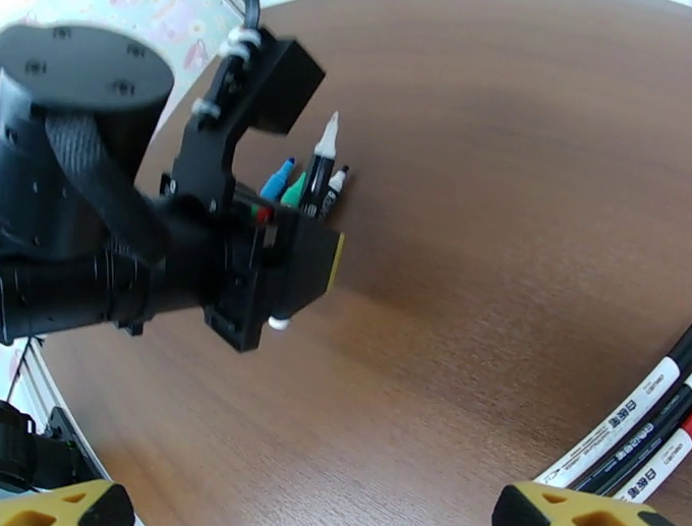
Which has the larger depth value, the spot at pixel 39,369 or the spot at pixel 78,515?
=> the spot at pixel 39,369
So how far away from us is the spot at pixel 37,295 in this picture?
=> about 127 mm
How far apart are the spot at pixel 78,515 and the spot at pixel 346,284 in real space, point to point?
=> about 258 mm
From the camera, how far is the spot at pixel 551,314?
=> about 233 mm
Taking 430 mm as the threshold, is the spot at pixel 537,387 beyond it from the camera?
=> no
